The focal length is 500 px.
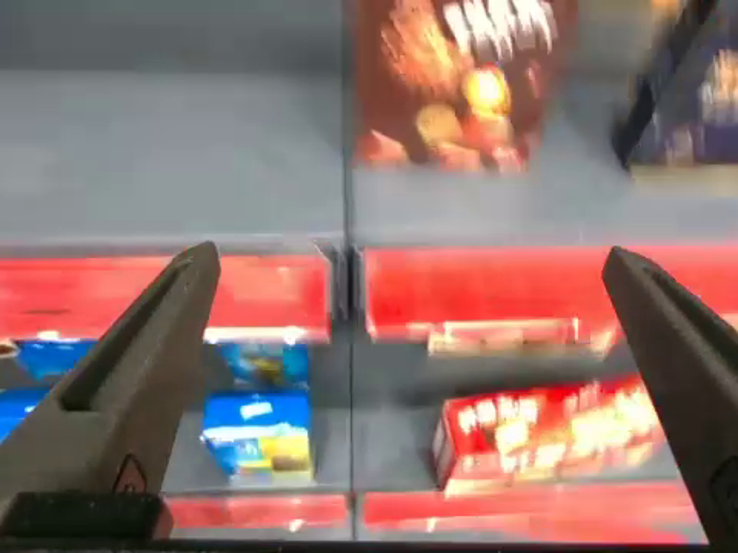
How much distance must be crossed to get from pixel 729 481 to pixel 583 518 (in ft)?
2.01

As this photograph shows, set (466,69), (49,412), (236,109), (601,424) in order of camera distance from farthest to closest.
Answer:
(601,424), (236,109), (466,69), (49,412)

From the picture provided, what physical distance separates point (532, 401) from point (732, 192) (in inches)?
12.48

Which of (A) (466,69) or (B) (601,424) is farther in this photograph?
(B) (601,424)

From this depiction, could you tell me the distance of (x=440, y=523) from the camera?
1.939ft

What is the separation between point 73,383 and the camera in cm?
7.9

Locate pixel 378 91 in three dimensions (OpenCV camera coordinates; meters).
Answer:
(0.005, -0.087, 0.235)

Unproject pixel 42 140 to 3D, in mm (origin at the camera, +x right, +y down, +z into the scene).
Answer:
(-178, -74, 275)

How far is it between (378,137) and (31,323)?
0.19 metres

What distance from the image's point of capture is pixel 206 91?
0.998ft

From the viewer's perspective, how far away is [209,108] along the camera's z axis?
295mm

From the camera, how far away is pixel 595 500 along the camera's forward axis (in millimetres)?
590

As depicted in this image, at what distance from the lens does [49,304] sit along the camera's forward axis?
0.785ft

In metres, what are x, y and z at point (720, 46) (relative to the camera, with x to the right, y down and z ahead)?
(0.153, -0.100, 0.213)

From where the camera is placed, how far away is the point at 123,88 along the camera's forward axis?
0.31 m

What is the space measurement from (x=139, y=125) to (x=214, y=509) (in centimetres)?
45.6

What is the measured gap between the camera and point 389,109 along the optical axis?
0.795ft

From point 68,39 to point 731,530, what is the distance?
41.7 centimetres

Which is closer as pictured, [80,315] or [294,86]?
[80,315]

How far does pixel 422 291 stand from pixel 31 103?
25.2 centimetres

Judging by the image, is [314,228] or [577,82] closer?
[314,228]

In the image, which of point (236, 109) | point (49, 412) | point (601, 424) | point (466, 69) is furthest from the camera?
point (601, 424)

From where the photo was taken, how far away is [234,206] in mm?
249
